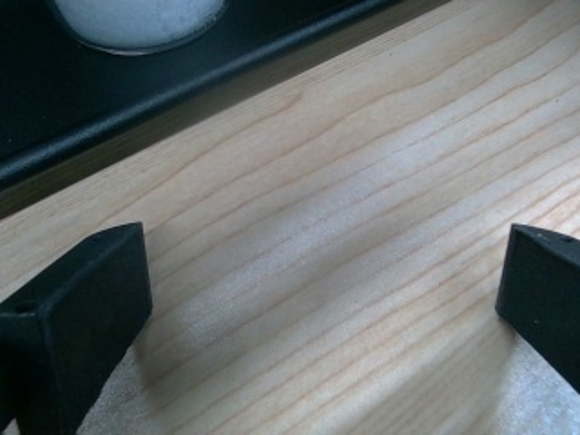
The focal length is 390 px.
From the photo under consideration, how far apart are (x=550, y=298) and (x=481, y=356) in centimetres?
3.8

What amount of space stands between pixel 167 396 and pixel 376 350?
5.7 centimetres

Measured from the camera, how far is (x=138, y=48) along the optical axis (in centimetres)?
12.6

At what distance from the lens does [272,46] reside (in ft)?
0.42

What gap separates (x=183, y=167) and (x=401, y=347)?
0.09 meters

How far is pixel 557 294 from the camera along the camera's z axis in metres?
0.08

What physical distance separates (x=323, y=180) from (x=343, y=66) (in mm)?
49

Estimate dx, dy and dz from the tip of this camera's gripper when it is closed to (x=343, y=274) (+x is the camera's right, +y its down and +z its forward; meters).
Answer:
(0.008, 0.009, 0.003)

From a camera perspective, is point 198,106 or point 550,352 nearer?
point 550,352

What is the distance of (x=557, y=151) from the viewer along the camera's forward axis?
0.446 ft

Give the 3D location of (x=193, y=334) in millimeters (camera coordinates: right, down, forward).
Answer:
(-27, 33, 109)

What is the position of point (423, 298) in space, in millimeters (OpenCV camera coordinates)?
(39, 23, 115)

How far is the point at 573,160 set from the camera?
135mm

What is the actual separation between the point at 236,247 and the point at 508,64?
124 millimetres

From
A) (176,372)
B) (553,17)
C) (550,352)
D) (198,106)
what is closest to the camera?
(550,352)

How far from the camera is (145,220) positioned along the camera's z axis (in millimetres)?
122

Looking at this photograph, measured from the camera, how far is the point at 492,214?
12.6cm

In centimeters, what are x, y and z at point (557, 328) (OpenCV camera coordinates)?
(5.2, 2.2, 7.7)

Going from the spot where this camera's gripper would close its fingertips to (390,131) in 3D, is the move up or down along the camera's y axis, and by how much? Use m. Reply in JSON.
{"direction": "up", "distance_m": 0.037}

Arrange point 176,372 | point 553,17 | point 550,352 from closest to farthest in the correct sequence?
point 550,352 < point 176,372 < point 553,17

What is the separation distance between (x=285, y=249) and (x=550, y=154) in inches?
3.81

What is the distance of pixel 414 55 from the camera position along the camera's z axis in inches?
5.91

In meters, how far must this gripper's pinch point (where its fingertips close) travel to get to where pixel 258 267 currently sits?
0.02

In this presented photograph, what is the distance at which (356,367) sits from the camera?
4.21 inches

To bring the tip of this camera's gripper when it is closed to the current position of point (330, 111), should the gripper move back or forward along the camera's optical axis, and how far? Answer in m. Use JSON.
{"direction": "forward", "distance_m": 0.025}

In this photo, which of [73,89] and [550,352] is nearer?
[550,352]

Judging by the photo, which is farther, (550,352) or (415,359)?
(415,359)
